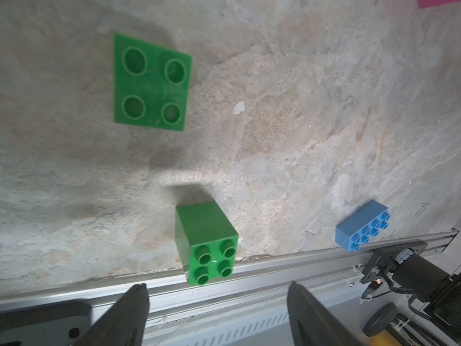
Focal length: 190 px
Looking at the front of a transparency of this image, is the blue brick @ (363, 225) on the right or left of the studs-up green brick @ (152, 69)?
right
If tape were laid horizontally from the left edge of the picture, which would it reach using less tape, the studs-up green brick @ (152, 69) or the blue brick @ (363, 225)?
the studs-up green brick
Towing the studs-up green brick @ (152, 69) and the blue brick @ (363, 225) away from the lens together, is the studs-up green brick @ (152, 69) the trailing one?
yes
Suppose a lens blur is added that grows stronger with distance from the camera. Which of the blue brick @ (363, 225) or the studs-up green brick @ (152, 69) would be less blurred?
the studs-up green brick
